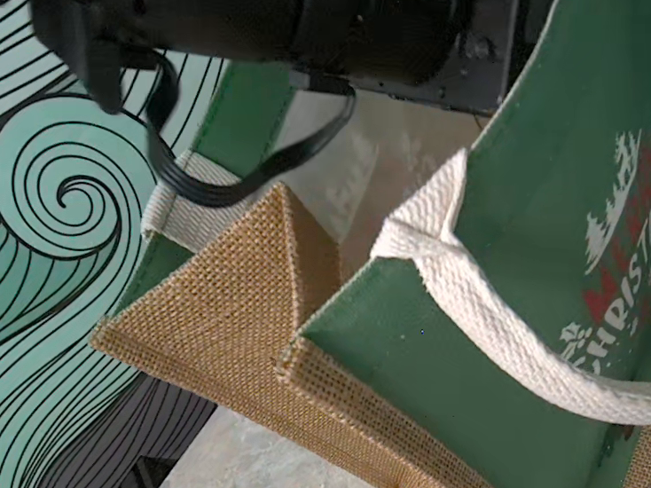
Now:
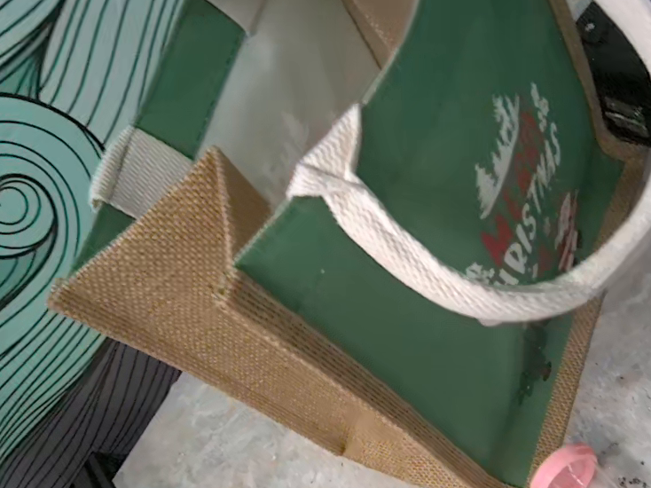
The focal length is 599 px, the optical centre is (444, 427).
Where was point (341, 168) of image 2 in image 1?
[437, 226]
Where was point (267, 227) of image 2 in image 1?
[343, 290]
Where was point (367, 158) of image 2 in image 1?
[469, 214]
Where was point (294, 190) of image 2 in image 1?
[378, 249]
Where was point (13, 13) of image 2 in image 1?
hidden
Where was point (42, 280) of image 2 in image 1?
[102, 283]
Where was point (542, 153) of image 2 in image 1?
out of view
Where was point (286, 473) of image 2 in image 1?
out of view
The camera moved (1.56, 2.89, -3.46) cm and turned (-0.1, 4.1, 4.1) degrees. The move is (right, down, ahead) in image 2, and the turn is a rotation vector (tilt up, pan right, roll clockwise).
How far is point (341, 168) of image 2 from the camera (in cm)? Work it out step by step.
In image 1: (437, 226)
Lens distortion: small, but non-square pixels can throw off triangulation
Depth by eye ≈ 19.5 cm
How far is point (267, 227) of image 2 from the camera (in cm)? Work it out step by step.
In image 1: (343, 290)
Lens distortion: small, but non-square pixels can throw off triangulation
Depth by eye ≈ 19.7 cm
